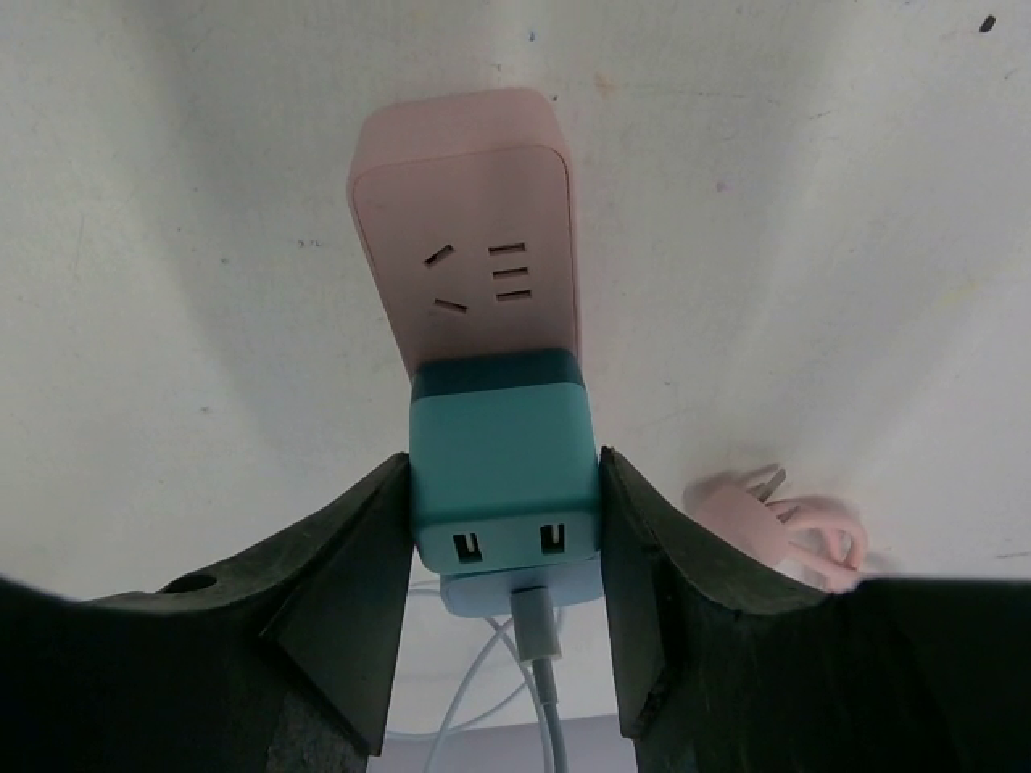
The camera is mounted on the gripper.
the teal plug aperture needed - 3.7cm
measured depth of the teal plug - 12.5cm
